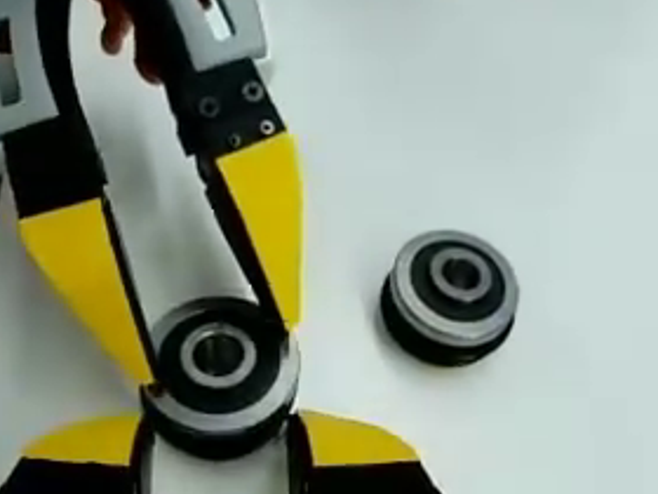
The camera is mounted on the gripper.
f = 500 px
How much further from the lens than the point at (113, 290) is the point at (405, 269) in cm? 4.9 cm
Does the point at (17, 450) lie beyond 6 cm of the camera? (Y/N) Y
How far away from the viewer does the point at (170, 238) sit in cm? 17.3 cm
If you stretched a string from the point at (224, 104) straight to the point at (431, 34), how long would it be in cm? 24.5 cm
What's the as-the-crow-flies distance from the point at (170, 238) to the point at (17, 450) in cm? 9.2 cm
